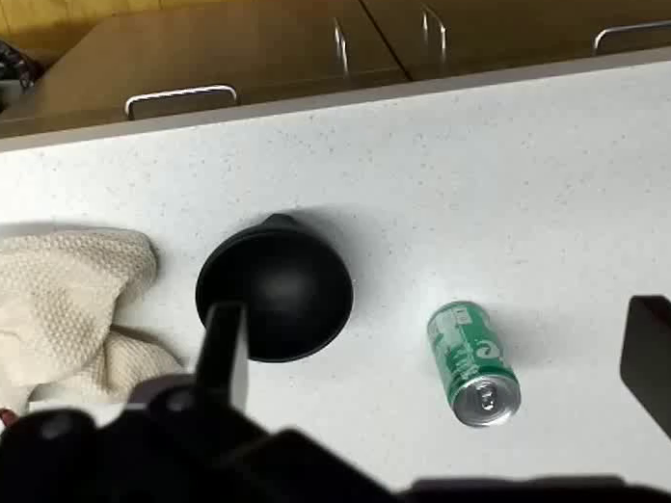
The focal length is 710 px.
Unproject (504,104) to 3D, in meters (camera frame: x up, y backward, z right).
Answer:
(0.113, -0.550, 0.129)

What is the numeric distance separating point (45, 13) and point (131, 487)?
140.6cm

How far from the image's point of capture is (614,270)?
631mm

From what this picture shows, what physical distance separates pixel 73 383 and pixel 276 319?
0.172m

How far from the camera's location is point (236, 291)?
0.584 meters

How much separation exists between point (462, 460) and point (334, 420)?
0.475ft

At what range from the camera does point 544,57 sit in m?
0.668

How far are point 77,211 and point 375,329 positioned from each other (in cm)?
27.6

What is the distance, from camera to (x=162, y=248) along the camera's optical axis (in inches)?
22.88

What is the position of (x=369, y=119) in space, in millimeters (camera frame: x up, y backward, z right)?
(102, -544, 26)

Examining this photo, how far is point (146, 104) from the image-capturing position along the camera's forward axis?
0.647 meters

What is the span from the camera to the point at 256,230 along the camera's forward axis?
0.531m

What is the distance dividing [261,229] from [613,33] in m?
0.394

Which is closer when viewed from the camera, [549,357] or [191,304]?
[191,304]

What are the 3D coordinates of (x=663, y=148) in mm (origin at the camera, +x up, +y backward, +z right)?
(82, -579, 261)

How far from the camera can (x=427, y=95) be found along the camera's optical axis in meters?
0.541

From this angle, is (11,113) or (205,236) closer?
(205,236)

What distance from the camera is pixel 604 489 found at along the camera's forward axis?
10.0 cm

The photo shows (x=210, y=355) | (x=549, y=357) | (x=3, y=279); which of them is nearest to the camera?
(x=210, y=355)

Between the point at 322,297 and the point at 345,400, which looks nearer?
the point at 322,297

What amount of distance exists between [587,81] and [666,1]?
1.032ft

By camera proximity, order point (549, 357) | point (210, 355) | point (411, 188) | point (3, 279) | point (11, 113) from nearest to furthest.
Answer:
point (210, 355), point (3, 279), point (411, 188), point (549, 357), point (11, 113)

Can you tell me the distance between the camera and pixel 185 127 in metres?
0.534
